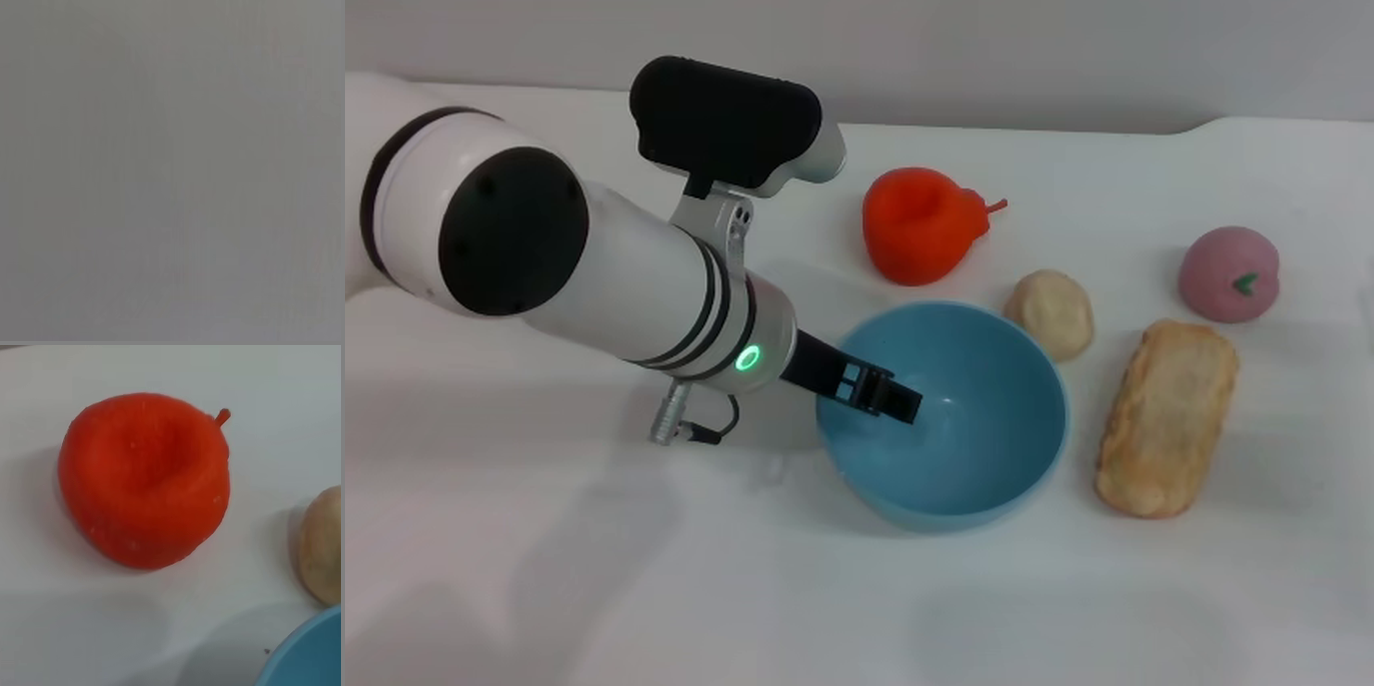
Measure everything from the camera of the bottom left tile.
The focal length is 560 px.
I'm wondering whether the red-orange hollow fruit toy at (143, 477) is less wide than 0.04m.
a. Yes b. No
b
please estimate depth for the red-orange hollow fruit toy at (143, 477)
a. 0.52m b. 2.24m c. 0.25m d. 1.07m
c
